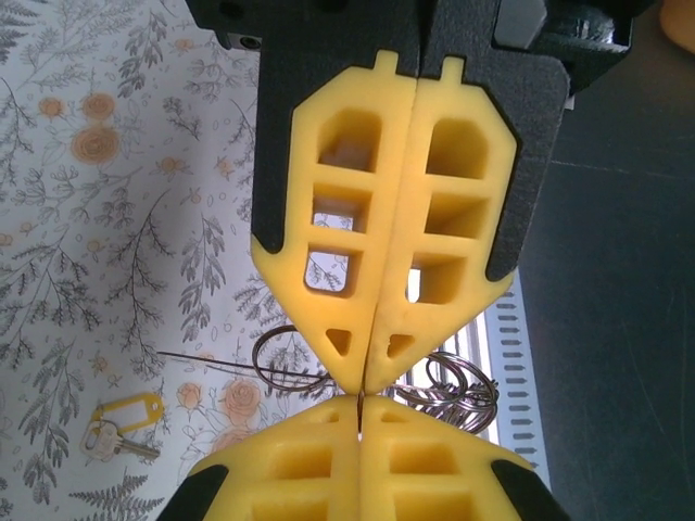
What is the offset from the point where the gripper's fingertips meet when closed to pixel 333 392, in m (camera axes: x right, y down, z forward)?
(-0.015, 0.070, 0.241)

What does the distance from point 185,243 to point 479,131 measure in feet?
1.066

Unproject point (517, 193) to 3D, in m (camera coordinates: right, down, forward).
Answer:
(0.030, -0.012, 0.076)

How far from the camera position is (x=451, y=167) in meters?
0.086

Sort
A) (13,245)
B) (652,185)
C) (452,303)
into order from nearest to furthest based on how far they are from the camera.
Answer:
(452,303)
(13,245)
(652,185)

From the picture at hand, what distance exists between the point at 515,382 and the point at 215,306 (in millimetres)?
260

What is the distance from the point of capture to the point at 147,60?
16.14 inches

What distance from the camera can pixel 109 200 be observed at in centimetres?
35.7

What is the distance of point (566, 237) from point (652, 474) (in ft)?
0.715

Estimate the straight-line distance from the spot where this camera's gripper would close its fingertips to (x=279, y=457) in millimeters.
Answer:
26

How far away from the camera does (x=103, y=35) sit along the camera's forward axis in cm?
41.2

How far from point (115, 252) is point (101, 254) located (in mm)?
11

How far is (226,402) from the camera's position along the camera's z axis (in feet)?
1.049

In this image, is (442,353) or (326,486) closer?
(326,486)

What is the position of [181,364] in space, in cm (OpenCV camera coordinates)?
(-13.0, 7.9, 32.4)

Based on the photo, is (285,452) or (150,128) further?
(150,128)

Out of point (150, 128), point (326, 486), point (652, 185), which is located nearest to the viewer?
point (326, 486)

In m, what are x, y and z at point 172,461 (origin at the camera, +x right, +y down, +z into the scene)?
(-0.129, 0.144, 0.301)

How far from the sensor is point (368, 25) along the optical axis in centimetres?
6.9

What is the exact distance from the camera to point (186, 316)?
336 millimetres

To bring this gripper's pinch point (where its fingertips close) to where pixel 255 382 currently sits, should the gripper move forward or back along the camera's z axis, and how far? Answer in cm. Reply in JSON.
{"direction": "forward", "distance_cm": 23.4}

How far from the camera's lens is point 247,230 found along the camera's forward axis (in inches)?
14.49

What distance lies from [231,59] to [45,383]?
33.4 centimetres

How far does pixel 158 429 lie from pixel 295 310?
28.4 centimetres

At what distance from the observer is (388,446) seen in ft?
0.228

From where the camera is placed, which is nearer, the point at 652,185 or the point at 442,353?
the point at 442,353

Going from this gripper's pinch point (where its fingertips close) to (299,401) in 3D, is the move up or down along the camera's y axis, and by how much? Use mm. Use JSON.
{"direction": "down", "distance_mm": 74}
